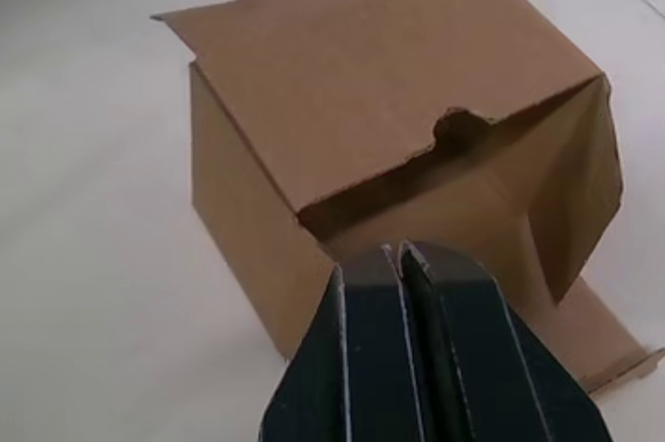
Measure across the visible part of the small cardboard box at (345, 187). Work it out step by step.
Physical size ≈ 13.0 cm
Endpoints: (200, 216), (612, 136)
Size in pixels = √((612 - 200)² + (216 - 136)²) = 420 px
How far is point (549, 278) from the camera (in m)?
0.23
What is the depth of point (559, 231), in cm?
22.0
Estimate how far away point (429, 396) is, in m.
0.07
